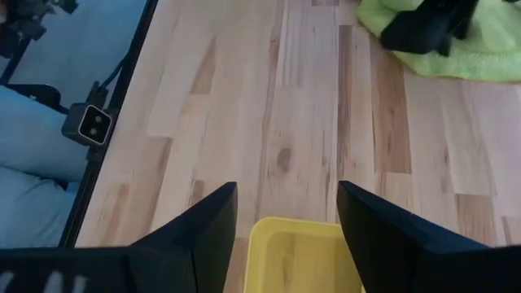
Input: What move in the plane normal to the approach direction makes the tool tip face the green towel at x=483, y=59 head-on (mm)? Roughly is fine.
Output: Right: 288 millimetres; up: 43 millimetres
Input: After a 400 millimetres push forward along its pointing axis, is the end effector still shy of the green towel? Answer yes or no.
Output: No
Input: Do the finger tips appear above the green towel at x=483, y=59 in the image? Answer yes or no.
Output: No
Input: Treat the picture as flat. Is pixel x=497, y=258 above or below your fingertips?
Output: Below
